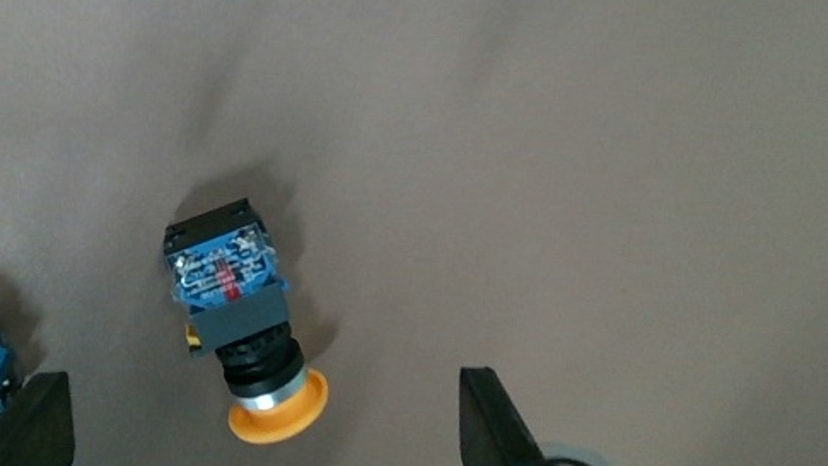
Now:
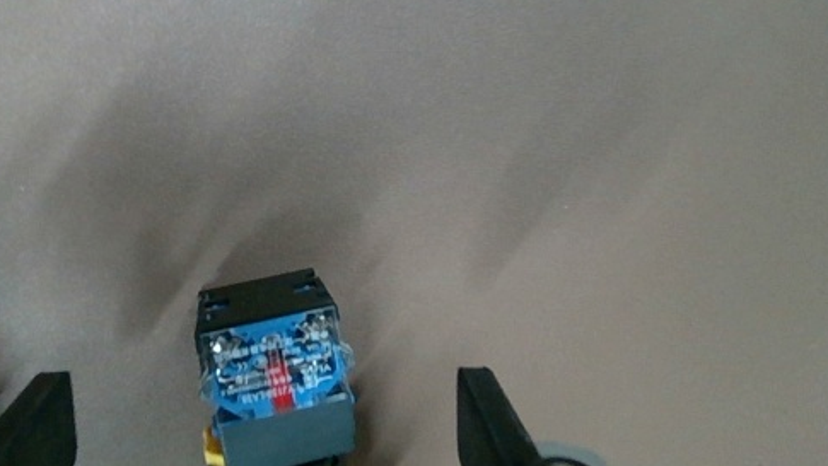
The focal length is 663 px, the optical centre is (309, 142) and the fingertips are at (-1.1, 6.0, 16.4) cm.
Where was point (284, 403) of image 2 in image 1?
[233, 294]
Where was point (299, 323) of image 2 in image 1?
[234, 238]
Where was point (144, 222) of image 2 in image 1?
[116, 187]
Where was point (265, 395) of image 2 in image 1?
[218, 291]
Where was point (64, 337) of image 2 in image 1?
[75, 275]
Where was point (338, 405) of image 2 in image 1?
[273, 291]
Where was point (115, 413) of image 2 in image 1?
[122, 322]
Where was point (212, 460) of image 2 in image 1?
[191, 341]
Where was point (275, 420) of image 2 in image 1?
[229, 307]
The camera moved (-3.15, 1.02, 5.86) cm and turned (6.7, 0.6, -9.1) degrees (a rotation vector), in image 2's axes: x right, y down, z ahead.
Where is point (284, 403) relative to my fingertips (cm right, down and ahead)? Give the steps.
In image 1: (233, 294)
Lens distortion: small
Corrected for the turn = (233, 294) rotated by (-6.7, -0.6, 9.1) degrees = (193, 363)
Disparity in x = 193 − 284 = -91 px
Pixels from centre = 193 − 309 = -116 px
Depth = (focal length × move right − pixels from centre × move ahead) / disparity = (663 × (-3.15) − (-116) × 5.86) / (-91) = (-2088.45 − (-679.76)) / (-91) = -1408.69 / (-91) = 15.5 cm
Right of the camera = (x − centre x) × depth / focal length = (284 − 309) × 15.5 / 663 = -0.6 cm
Down from the camera = (y − centre y) × depth / focal length = (403 − 142) × 15.5 / 663 = 6.1 cm
Offset = (right, down, depth) − fingertips = (-0.6, 6.1, 15.5) − (-1.1, 6.0, 16.4) = (0.5, 0.1, -0.9) cm
Between the fingers? yes
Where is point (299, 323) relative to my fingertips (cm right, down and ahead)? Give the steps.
In image 1: (234, 238)
Lens distortion: small
Corrected for the turn = (234, 238) rotated by (-6.7, -0.6, 9.1) degrees = (204, 305)
Disparity in x = 204 − 299 = -95 px
Pixels from centre = 204 − 309 = -105 px
Depth = (focal length × move right − pixels from centre × move ahead) / disparity = (663 × (-3.15) − (-105) × 5.86) / (-95) = (-2088.45 − (-615.3)) / (-95) = -1473.15 / (-95) = 15.5 cm
Right of the camera = (x − centre x) × depth / focal length = (299 − 309) × 15.5 / 663 = -0.2 cm
Down from the camera = (y − centre y) × depth / focal length = (323 − 142) × 15.5 / 663 = 4.2 cm
Offset = (right, down, depth) − fingertips = (-0.2, 4.2, 15.5) − (-1.1, 6.0, 16.4) = (0.9, -1.8, -0.9) cm
Between the fingers? maybe
